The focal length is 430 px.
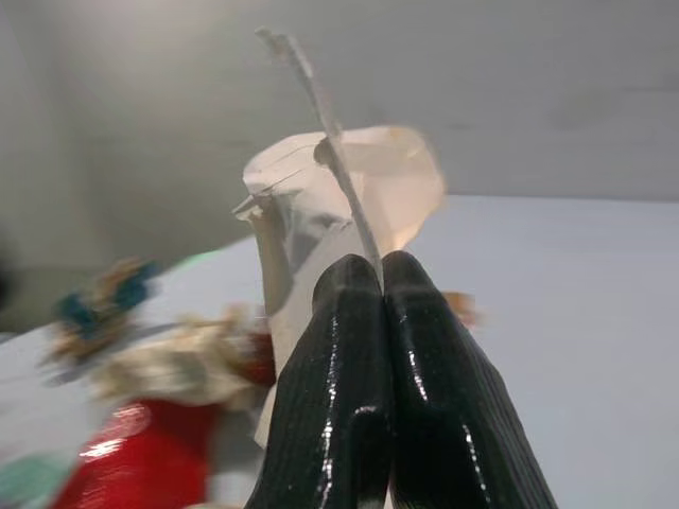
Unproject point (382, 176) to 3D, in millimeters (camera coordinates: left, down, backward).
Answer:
(-15, -25, -149)

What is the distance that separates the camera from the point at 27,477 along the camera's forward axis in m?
0.255

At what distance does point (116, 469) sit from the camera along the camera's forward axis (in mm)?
224

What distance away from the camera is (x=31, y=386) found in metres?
0.370

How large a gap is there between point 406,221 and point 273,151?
2.57 inches

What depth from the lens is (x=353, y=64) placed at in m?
0.869

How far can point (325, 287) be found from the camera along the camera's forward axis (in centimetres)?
8.2

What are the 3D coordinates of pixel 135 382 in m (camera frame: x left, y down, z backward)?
(0.126, 0.083, -0.268)

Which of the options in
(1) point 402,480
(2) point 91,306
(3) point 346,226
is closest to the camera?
(1) point 402,480

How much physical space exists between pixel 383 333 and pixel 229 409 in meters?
0.255

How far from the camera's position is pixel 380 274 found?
0.298 ft

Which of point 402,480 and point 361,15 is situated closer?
point 402,480

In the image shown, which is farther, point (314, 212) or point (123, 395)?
point (123, 395)

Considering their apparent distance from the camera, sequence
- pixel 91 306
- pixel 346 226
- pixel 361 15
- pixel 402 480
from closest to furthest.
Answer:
pixel 402 480 < pixel 346 226 < pixel 91 306 < pixel 361 15

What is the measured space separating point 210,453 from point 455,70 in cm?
82.5

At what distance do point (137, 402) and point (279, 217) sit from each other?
0.616ft

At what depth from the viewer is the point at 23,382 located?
1.244ft

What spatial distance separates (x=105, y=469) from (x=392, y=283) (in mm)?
221

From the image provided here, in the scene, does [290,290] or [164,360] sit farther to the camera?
[164,360]

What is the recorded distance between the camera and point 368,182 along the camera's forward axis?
14.6 cm

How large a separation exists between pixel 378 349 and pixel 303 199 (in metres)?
0.092

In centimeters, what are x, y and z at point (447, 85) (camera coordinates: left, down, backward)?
(-21.7, -32.4, -85.8)

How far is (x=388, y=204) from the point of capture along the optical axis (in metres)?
0.143
